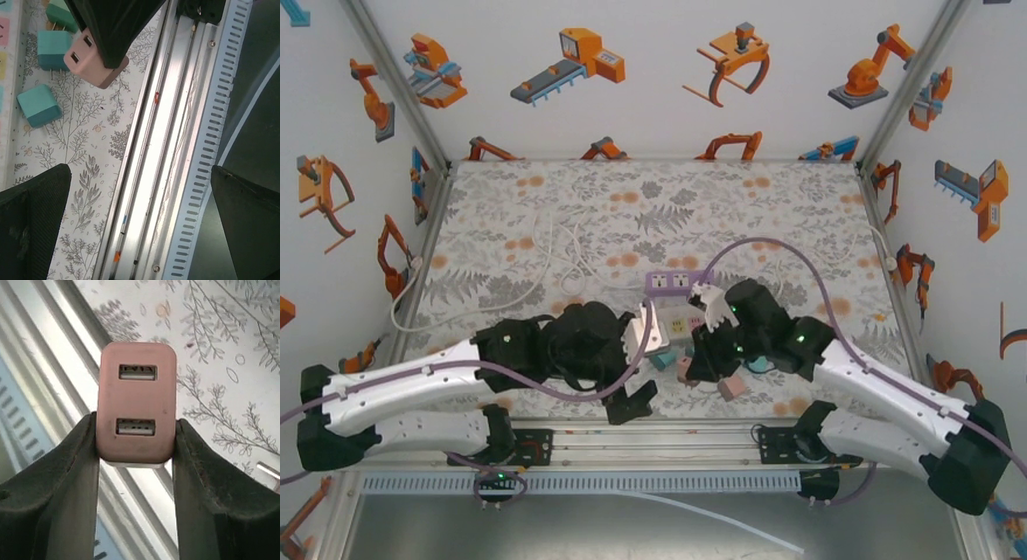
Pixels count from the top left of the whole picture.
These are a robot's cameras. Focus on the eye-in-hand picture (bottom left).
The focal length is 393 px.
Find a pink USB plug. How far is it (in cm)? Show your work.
Location: (137, 401)
Edges: (134, 467), (138, 342)
Apparent span = √((138 − 134)² + (467 − 342)²) = 125 px
Physical span ≈ 4.1 cm
Distance from the camera = focal length × physical span ÷ apparent span = 393 × 4.1 ÷ 125 = 12.9 cm
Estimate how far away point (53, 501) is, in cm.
7.0
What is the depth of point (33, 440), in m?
0.342
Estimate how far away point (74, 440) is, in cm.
11.4
